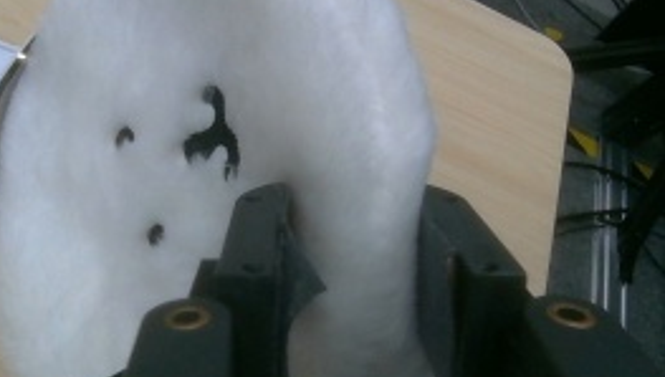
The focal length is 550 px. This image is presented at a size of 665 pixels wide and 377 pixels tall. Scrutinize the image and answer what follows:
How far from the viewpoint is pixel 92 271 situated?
129 mm

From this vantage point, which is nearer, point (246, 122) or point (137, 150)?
point (246, 122)

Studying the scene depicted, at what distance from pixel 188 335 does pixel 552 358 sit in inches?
1.66

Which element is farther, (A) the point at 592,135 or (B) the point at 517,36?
(A) the point at 592,135

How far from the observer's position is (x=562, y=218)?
107.6 centimetres

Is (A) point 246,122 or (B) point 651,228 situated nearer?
(A) point 246,122

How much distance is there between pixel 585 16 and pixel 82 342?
161.0 cm

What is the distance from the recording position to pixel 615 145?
123.2cm

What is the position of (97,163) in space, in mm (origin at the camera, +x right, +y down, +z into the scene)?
(-59, -6, 133)

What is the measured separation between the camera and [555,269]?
1030 mm

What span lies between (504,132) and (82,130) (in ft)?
0.847

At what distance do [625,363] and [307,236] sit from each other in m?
0.049

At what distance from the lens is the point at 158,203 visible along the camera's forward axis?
0.415ft

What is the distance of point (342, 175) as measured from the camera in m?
0.090

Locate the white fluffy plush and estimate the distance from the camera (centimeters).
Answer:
(228, 117), 10.1 centimeters

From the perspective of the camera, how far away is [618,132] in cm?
122.5

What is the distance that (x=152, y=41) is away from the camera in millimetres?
128

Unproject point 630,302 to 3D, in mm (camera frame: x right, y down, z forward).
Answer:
(546, 210, 1043)
